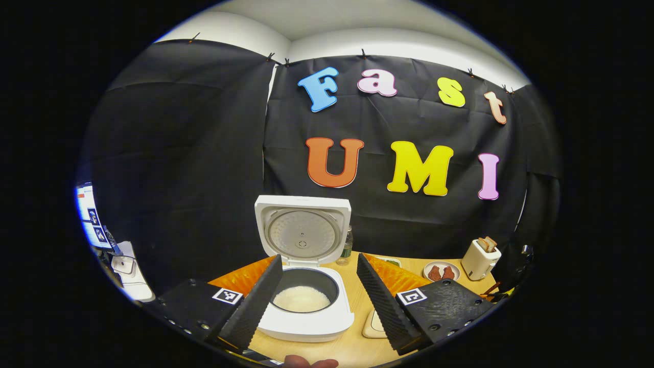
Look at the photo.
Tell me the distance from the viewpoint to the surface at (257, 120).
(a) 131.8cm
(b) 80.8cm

b

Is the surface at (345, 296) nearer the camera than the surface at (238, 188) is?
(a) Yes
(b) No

a

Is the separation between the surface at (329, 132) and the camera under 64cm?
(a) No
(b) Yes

a

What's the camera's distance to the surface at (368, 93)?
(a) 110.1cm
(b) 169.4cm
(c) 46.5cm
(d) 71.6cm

d

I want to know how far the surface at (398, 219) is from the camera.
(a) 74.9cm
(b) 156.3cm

a

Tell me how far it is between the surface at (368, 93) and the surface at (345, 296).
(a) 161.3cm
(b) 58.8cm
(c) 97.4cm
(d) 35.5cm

c

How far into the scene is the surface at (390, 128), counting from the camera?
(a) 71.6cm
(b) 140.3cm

a

